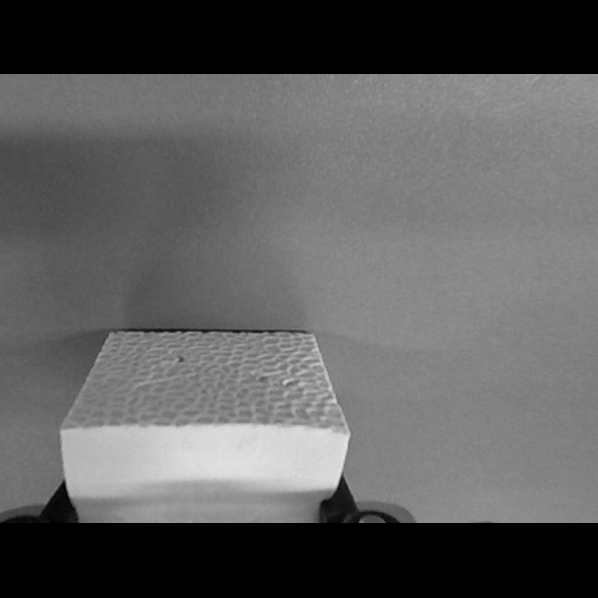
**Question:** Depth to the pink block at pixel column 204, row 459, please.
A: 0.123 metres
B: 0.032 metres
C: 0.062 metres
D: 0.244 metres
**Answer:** A

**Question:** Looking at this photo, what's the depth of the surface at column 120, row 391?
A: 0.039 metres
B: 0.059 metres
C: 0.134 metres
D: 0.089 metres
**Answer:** C

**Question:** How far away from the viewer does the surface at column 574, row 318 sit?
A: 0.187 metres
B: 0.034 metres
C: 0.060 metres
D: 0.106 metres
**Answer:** A

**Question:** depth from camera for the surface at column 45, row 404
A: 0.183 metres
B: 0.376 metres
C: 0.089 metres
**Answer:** A

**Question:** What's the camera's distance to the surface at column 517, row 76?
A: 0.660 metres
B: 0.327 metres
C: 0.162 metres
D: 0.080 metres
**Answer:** C

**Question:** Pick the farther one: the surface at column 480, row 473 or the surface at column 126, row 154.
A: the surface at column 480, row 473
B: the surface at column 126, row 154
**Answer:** A

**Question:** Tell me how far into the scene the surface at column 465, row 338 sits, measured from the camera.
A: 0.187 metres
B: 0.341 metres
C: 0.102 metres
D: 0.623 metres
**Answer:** A

